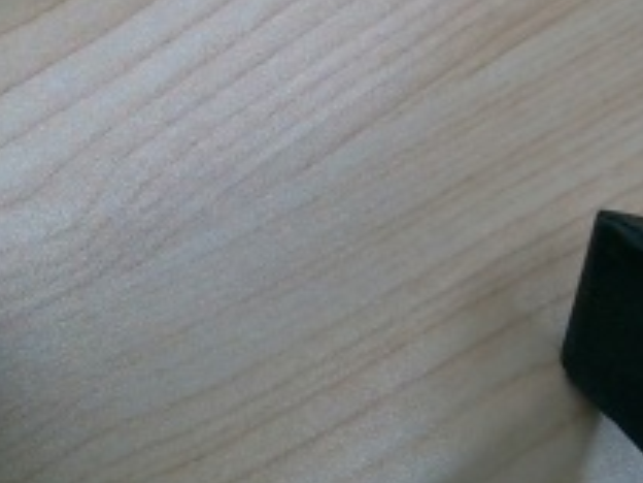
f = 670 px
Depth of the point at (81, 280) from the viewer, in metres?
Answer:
0.095
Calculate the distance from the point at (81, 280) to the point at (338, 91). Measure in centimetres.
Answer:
5.3
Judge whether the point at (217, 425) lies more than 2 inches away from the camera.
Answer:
Yep
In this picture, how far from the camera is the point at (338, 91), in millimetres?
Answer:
117
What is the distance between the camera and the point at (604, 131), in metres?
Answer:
0.122
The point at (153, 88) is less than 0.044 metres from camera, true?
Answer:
Nope
